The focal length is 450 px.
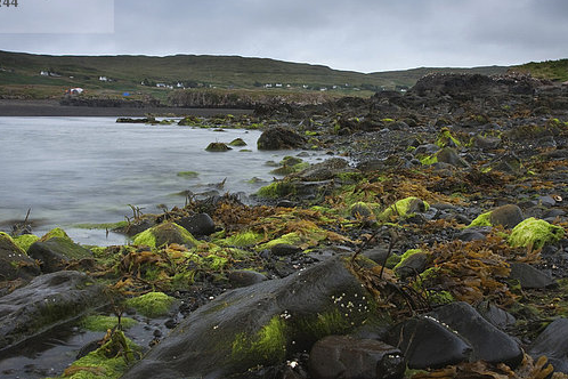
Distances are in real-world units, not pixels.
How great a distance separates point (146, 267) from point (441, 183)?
226 inches

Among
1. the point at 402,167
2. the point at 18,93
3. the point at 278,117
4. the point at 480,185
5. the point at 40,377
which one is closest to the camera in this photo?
the point at 40,377

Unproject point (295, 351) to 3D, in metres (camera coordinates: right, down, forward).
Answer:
(0.07, 0.87, 2.47)

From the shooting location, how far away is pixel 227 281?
13.7ft

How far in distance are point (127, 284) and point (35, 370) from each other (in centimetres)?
137

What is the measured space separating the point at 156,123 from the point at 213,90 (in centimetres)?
3048

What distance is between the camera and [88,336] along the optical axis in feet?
10.8

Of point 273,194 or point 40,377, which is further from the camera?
point 273,194

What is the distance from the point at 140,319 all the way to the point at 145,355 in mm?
971

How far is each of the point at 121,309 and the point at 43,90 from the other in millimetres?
79506

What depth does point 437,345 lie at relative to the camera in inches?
92.9

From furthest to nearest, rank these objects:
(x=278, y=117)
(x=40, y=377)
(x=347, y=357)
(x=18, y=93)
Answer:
(x=18, y=93) → (x=278, y=117) → (x=40, y=377) → (x=347, y=357)

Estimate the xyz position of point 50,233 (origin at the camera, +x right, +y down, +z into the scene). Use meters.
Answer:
(-2.85, 0.53, 5.50)

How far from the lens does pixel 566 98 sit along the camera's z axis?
84.5 feet

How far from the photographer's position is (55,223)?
24.8ft

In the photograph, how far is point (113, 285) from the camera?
13.4ft

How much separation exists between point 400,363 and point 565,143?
12.9 metres

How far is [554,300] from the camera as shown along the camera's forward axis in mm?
3290

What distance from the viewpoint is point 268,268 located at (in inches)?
179

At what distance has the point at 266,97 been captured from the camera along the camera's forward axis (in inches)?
2454

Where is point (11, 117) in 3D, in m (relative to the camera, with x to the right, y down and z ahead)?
(-25.47, -6.79, 41.92)

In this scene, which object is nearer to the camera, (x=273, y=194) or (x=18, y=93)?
(x=273, y=194)

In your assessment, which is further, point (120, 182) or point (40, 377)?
point (120, 182)
